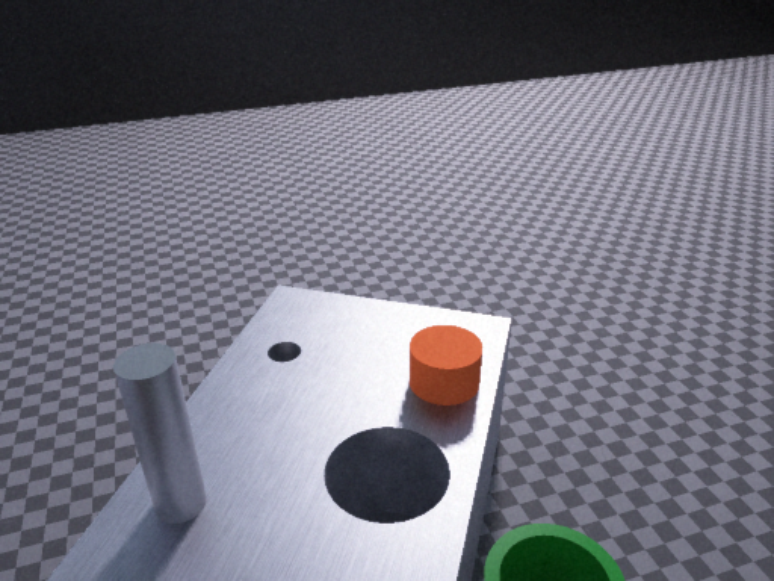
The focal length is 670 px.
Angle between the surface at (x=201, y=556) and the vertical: 90 deg
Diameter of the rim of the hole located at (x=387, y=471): 0.045m
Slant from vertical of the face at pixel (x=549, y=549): 6 deg
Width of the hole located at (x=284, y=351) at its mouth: 0.015m
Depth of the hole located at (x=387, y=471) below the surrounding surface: 0.049m
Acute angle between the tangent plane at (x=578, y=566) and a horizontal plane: 83 deg
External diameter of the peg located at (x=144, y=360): 0.017m
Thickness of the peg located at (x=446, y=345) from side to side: 0.030m
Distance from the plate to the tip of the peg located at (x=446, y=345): 0.019m
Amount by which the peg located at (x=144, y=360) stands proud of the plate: 0.062m
